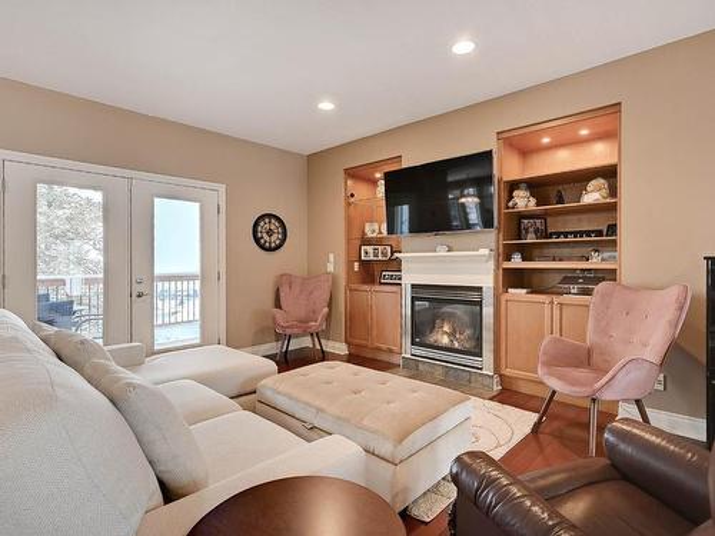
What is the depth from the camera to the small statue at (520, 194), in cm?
360.3
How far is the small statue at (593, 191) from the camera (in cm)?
326.2
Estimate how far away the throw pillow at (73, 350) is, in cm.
153.3
